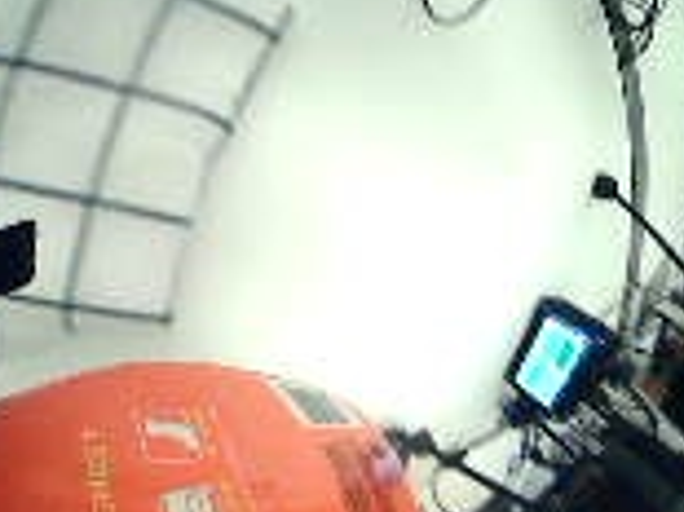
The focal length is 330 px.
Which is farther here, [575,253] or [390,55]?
[575,253]

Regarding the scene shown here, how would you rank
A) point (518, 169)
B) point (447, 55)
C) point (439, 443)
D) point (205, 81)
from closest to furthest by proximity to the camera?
1. point (205, 81)
2. point (447, 55)
3. point (518, 169)
4. point (439, 443)

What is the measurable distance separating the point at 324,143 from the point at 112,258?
14.5 cm

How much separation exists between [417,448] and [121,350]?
345 mm

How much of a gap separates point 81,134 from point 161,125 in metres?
0.04

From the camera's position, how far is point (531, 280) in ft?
1.21

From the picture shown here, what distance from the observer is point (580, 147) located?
0.34 m

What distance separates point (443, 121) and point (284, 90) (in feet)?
0.39

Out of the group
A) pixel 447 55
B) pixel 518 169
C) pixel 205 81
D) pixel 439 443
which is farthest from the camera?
pixel 439 443

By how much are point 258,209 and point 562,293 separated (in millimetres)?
425

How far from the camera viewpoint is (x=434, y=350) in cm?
32.3

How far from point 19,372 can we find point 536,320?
0.54 m

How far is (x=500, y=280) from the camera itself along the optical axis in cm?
33.9

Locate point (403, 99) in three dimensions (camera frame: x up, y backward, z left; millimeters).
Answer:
(109, -225, -43)

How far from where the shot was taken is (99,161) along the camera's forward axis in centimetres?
15.3

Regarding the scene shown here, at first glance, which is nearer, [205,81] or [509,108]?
[205,81]

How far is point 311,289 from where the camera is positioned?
23.7cm

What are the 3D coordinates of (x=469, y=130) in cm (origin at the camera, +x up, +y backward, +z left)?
(10.3, -25.9, -10.2)

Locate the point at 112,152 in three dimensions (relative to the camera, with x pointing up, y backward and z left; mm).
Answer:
(62, -155, 120)

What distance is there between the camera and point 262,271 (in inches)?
8.51

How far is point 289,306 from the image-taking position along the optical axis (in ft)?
0.76

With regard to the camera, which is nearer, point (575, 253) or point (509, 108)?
point (509, 108)

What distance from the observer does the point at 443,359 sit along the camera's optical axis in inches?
13.22
